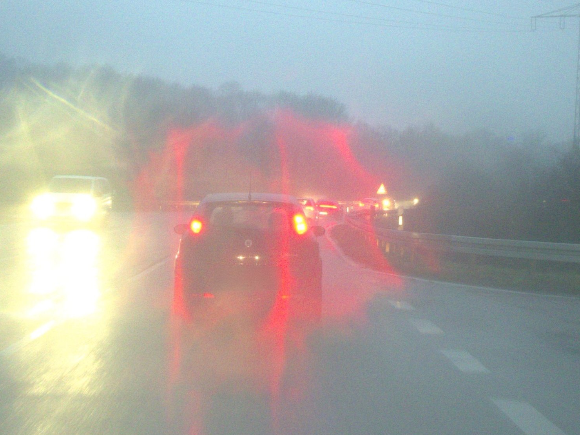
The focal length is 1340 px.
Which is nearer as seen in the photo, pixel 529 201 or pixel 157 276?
pixel 157 276

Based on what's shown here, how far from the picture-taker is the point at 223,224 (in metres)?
13.8

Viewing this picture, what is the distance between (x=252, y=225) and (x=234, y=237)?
0.75 ft

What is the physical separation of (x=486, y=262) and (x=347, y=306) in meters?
12.0

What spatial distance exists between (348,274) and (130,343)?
237cm

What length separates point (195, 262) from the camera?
13.8 metres

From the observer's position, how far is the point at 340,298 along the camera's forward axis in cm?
1369

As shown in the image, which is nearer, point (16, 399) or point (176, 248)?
point (16, 399)

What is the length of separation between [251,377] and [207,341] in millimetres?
575

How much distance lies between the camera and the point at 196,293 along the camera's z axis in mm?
13691

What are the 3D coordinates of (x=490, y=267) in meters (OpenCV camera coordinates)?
(3.68, 0.90, 24.78)

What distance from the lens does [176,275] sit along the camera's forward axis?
13.7 meters

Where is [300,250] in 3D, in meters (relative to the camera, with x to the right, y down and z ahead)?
(0.11, 0.33, 13.65)

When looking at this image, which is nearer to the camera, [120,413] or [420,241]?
[120,413]

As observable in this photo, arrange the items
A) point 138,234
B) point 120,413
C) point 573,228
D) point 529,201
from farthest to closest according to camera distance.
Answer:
point 529,201 > point 573,228 > point 138,234 > point 120,413

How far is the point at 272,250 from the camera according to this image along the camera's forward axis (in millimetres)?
13696

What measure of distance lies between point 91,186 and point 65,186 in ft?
3.03

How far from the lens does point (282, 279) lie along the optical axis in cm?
1371

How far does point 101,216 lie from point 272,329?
3429cm

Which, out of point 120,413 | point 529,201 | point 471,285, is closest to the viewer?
point 120,413

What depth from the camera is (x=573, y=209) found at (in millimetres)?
28419

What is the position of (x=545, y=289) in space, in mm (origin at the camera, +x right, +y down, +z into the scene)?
(4275, 1198, 22578)

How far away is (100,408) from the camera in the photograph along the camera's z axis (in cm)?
909
